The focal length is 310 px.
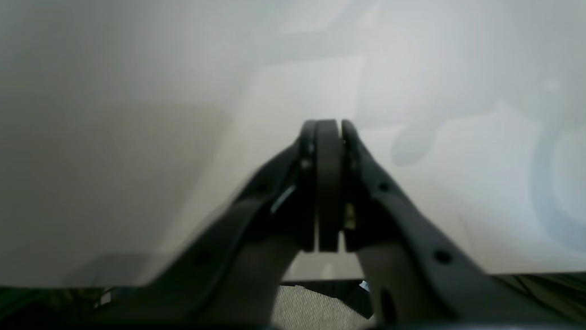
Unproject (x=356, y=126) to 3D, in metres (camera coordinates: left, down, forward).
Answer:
(-0.032, -0.019, 0.151)

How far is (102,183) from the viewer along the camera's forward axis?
0.157 meters

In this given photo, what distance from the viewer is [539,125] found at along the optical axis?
14.7 centimetres

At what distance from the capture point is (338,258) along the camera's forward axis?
0.499 ft

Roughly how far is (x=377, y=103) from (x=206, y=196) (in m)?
0.095

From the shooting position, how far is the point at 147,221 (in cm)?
15.7

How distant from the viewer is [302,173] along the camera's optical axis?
0.308 feet

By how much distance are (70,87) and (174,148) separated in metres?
0.057

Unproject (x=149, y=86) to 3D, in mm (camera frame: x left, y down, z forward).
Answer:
(68, -38, 155)

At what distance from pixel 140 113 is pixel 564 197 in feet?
0.721

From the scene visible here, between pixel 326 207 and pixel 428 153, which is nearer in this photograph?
pixel 326 207

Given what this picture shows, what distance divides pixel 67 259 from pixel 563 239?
249 mm

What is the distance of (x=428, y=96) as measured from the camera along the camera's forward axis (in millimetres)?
149

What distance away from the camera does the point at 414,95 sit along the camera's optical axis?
0.149 metres

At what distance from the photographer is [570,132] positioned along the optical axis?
5.76 inches

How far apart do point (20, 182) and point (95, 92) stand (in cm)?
5.5

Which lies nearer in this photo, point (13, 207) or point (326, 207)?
point (326, 207)

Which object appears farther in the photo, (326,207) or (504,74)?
(504,74)

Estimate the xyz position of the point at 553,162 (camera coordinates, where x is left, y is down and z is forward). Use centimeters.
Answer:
(-13.7, -0.1, 14.7)

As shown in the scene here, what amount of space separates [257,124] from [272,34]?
45 millimetres

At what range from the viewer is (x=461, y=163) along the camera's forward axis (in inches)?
5.86
